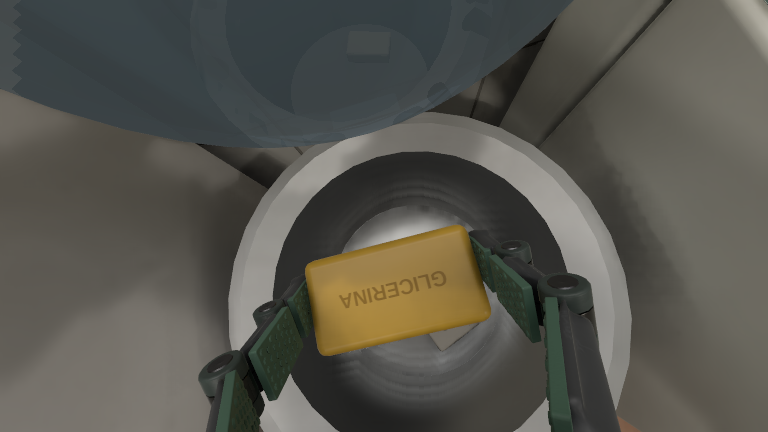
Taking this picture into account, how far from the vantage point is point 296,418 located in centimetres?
26.1

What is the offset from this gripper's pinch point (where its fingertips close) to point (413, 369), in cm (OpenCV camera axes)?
(4.5, 22.2, 31.0)

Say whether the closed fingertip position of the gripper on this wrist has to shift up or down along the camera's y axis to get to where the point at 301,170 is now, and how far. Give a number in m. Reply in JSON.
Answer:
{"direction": "up", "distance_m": 0.088}

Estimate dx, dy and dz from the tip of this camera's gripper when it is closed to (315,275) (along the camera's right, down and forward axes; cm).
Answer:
(-4.5, -0.3, -0.2)

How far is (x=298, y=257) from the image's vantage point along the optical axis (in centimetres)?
35.6

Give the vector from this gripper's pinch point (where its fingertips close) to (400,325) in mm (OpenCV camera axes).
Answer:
(4, 21, -14)

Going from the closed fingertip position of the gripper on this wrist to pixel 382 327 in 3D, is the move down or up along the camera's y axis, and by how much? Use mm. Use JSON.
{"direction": "down", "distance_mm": 23}

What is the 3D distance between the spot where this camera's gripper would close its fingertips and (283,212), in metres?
0.19

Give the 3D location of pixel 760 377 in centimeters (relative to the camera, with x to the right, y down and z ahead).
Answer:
(28.5, 12.2, 21.3)

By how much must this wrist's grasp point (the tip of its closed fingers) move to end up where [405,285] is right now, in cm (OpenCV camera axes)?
(0.7, 0.1, -1.0)

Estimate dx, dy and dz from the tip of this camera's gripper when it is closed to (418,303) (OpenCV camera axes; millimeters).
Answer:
(14, 10, -13)

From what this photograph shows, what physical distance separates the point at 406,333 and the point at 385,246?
48 millimetres

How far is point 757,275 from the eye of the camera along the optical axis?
0.20 metres

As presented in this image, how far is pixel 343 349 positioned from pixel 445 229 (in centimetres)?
8.8

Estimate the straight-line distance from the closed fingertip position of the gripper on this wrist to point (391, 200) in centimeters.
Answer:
33.6

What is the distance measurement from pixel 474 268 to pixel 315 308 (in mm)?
92

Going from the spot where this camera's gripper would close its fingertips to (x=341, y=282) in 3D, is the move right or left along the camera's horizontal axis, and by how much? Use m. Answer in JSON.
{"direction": "left", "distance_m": 0.029}

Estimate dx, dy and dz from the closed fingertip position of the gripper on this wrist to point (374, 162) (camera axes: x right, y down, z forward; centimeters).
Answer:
(-1.6, -10.2, 16.7)

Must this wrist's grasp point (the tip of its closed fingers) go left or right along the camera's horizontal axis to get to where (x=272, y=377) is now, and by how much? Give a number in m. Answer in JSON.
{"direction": "left", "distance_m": 0.050}

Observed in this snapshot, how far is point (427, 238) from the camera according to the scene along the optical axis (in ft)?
0.52
